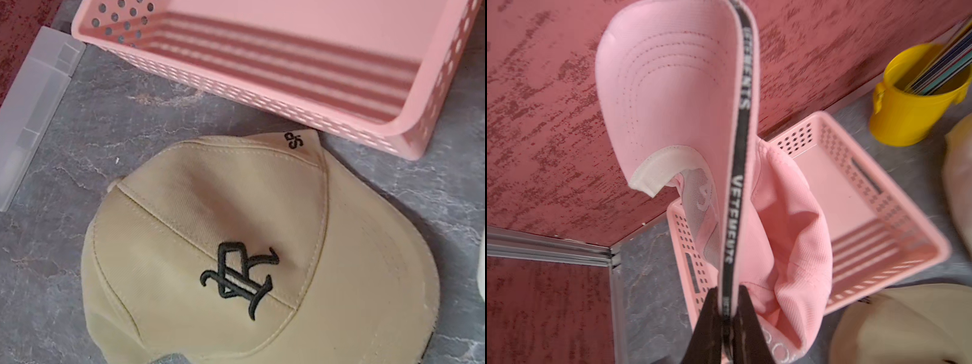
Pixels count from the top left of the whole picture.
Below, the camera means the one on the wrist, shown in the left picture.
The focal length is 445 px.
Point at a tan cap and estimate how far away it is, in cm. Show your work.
Location: (260, 240)
Endpoints: (106, 194), (423, 358)
Size in the image = sqrt((423 - 106)^2 + (358 - 194)^2) = 357 px
Real size: about 21.8 cm
Distance from the camera = focal length * real size / size in the image = 445 * 21.8 / 357 = 27.2 cm
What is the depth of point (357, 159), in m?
0.329
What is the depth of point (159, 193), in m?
0.290
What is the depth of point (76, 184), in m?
0.480
